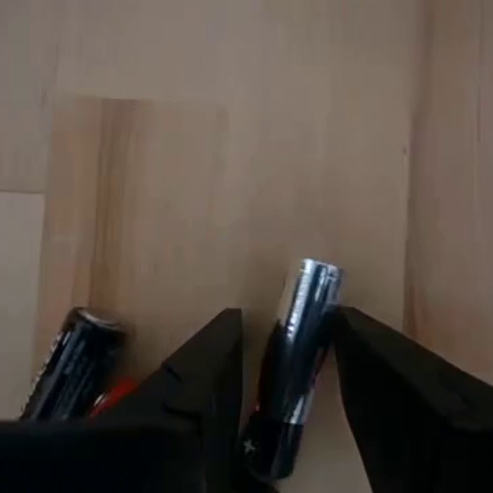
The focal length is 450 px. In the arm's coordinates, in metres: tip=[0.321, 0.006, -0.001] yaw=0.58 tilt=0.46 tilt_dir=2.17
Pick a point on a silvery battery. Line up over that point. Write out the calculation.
Silvery battery: pixel (293, 359)
Going straight down, the gripper lands at: (293, 327)
Offset right in the image ~ -0.001 m
Offset up in the image ~ -0.007 m
Image right, in the arm's axes = (cos(yaw), sin(yaw)) = (cos(0.58), sin(0.58)) = (0.836, 0.548)
Image up, in the arm's axes = (-sin(yaw), cos(yaw)) = (-0.548, 0.836)
Move = offset right * image right + offset up * image up = -0.001 * (0.836, 0.548) + (-0.007) * (-0.548, 0.836) = (0.003, -0.006) m
New position = tip + move = (0.321, 0.006) + (0.003, -0.006) = (0.324, 0.000) m
Distance to move = sqrt(0.003**2 + (-0.006)**2) = 0.007 m
Lined up already (within 0.02 m)? 0.007 < 0.02, so yes
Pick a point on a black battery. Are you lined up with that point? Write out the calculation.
Black battery: pixel (71, 363)
Going straight down, the gripper lands at: (293, 327)
Offset right in the image ~ -0.052 m
Offset up in the image ~ -0.008 m
Image right, in the arm's axes = (cos(yaw), sin(yaw)) = (cos(0.58), sin(0.58)) = (0.836, 0.548)
Image up, in the arm's axes = (-sin(yaw), cos(yaw)) = (-0.548, 0.836)
Move = offset right * image right + offset up * image up = -0.052 * (0.836, 0.548) + (-0.008) * (-0.548, 0.836) = (-0.039, -0.035) m
New position = tip + move = (0.321, 0.006) + (-0.039, -0.035) = (0.282, -0.029) m
Distance to move = sqrt((-0.039)**2 + (-0.035)**2) = 0.052 m
Lined up (within 0.02 m)? 0.052 >= 0.02, so no
